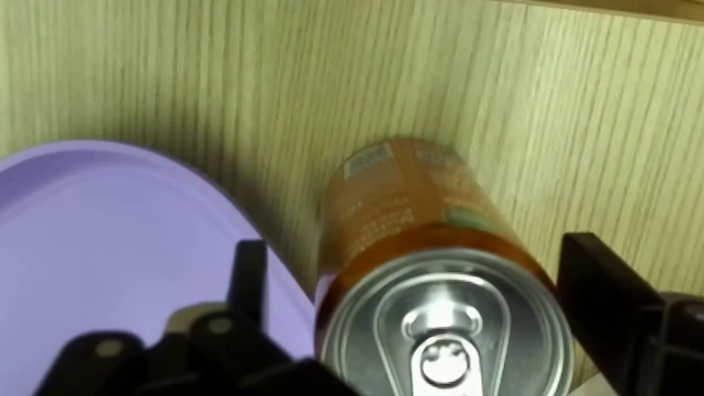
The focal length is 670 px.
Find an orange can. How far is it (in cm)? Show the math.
Position in the image: (437, 286)
Endpoints: (319, 278), (547, 276)
Apparent size = √((547 - 319)² + (278 - 276)²) = 228 px
True size ≈ 5.0 cm
Distance from the camera = focal length × true size / apparent size = 670 × 5.0 / 228 = 14.7 cm
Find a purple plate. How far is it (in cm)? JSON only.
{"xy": [64, 260], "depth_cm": 25.5}
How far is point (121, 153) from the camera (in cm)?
21.2
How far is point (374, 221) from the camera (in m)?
0.162
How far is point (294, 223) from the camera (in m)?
0.247
